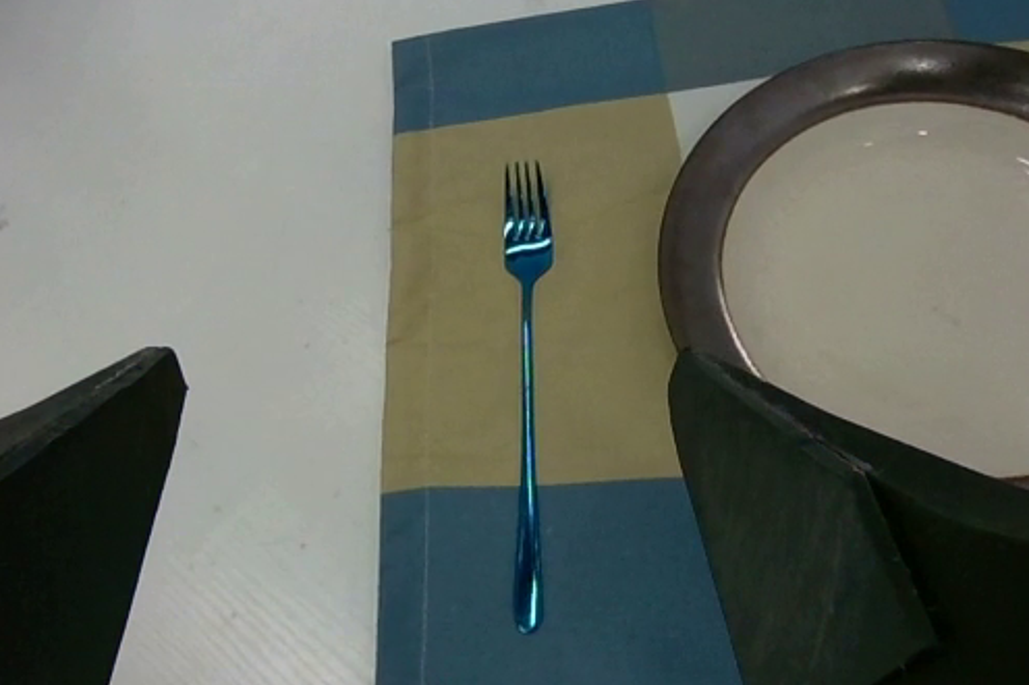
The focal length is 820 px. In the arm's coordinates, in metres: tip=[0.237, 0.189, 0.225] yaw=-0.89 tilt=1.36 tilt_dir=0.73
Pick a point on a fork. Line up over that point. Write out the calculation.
Fork: pixel (525, 378)
Going straight down, the gripper lands at: (554, 552)
Gap right in the picture: about -0.007 m
Gap up in the picture: about 0.075 m
Picture right, in the arm's axes = (cos(yaw), sin(yaw)) = (cos(-0.89), sin(-0.89)) = (0.629, -0.777)
Picture up, in the arm's axes = (-sin(yaw), cos(yaw)) = (0.777, 0.629)
Move = gap right * picture right + gap up * picture up = -0.007 * (0.629, -0.777) + 0.075 * (0.777, 0.629) = (0.054, 0.053) m
Target = tip + move = (0.237, 0.189) + (0.054, 0.053) = (0.291, 0.242) m
Distance to move = sqrt(0.054^2 + 0.053^2) = 0.076 m
Lined up to begin with (within 0.02 m)? 0.076 >= 0.02, so no
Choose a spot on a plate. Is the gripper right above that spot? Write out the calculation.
Plate: pixel (905, 275)
Going straight down, the gripper lands at: (554, 552)
Gap right in the picture: about 0.159 m
Gap up in the picture: about 0.104 m
Picture right, in the arm's axes = (cos(yaw), sin(yaw)) = (cos(-0.89), sin(-0.89)) = (0.629, -0.777)
Picture up, in the arm's axes = (-sin(yaw), cos(yaw)) = (0.777, 0.629)
Move = gap right * picture right + gap up * picture up = 0.159 * (0.629, -0.777) + 0.104 * (0.777, 0.629) = (0.181, -0.058) m
Target = tip + move = (0.237, 0.189) + (0.181, -0.058) = (0.418, 0.131) m
Distance to move = sqrt(0.181^2 + (-0.058)^2) = 0.190 m
Lined up (within 0.02 m)? 0.190 >= 0.02, so no
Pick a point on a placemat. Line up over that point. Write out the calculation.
Placemat: pixel (449, 378)
Going straight down, the gripper lands at: (554, 552)
Gap right in the picture: about -0.043 m
Gap up in the picture: about 0.079 m
Picture right, in the arm's axes = (cos(yaw), sin(yaw)) = (cos(-0.89), sin(-0.89)) = (0.629, -0.777)
Picture up, in the arm's axes = (-sin(yaw), cos(yaw)) = (0.777, 0.629)
Move = gap right * picture right + gap up * picture up = -0.043 * (0.629, -0.777) + 0.079 * (0.777, 0.629) = (0.034, 0.083) m
Target = tip + move = (0.237, 0.189) + (0.034, 0.083) = (0.271, 0.272) m
Distance to move = sqrt(0.034^2 + 0.083^2) = 0.090 m
Lined up to begin with (within 0.02 m)? 0.090 >= 0.02, so no
